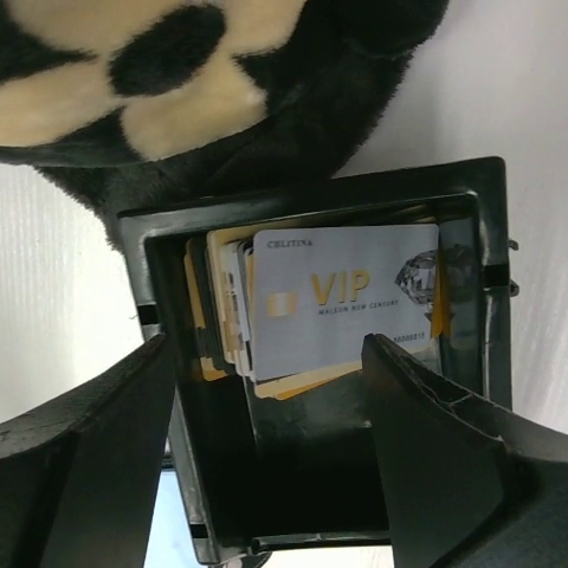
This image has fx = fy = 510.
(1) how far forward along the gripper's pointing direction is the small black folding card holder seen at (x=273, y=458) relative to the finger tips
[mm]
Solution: 14 mm
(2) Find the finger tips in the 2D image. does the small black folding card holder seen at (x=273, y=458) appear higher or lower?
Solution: lower
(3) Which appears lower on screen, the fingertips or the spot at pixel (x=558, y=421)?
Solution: the spot at pixel (x=558, y=421)
